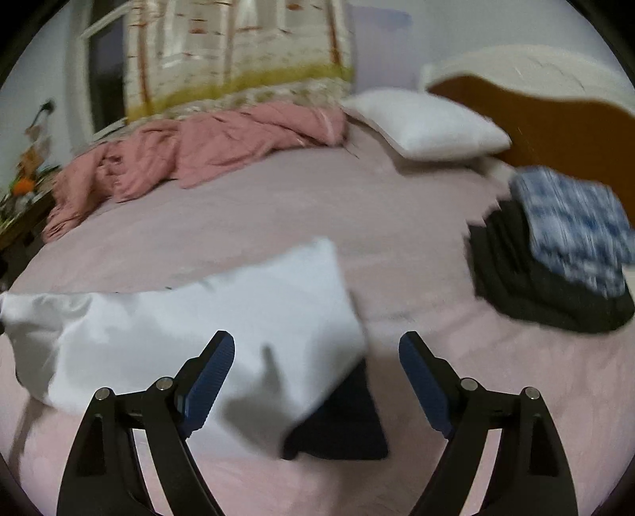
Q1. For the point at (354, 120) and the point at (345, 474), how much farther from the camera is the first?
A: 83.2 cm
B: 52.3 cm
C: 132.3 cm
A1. A

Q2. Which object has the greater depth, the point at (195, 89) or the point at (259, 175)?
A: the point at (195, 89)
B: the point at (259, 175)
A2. A

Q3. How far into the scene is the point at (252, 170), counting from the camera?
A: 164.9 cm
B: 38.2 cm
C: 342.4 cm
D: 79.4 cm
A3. D

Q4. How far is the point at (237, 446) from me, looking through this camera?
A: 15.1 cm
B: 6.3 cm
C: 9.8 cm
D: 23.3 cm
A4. A

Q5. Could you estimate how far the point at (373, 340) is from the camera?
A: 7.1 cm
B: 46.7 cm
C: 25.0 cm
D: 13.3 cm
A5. C

